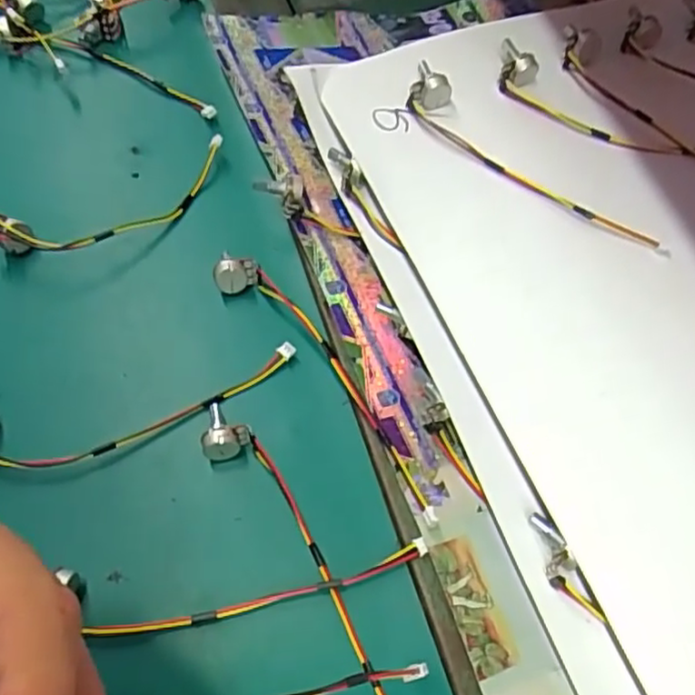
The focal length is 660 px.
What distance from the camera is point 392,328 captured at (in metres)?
0.331

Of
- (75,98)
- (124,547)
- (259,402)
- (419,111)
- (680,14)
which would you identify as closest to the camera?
(124,547)

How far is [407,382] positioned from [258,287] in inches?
3.77

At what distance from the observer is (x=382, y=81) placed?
1.231ft

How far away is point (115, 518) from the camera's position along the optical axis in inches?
11.37

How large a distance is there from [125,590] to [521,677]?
0.534 ft

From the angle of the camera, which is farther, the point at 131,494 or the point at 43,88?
the point at 43,88

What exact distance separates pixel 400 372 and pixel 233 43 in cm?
25.8

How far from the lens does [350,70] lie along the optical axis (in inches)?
15.33

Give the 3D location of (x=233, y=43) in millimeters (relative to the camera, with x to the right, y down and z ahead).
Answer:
(-73, -194, 437)

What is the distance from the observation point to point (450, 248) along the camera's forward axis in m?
0.343

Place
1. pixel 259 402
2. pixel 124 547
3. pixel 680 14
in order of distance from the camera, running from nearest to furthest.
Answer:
pixel 124 547
pixel 259 402
pixel 680 14

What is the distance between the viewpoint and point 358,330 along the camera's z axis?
326 millimetres

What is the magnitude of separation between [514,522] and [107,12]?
40.1 centimetres

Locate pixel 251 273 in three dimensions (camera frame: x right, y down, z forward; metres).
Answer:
(-0.049, -0.038, 0.345)

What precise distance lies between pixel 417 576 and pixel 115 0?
0.417 m

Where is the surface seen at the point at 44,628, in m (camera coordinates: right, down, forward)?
(-0.065, 0.060, 0.143)

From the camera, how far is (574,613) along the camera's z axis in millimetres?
252

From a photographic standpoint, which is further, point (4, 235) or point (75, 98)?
point (75, 98)

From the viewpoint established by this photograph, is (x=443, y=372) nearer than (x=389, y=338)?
Yes

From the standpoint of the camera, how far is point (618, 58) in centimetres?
38.4

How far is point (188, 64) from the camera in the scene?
44.0cm

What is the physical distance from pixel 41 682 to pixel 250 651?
0.136m
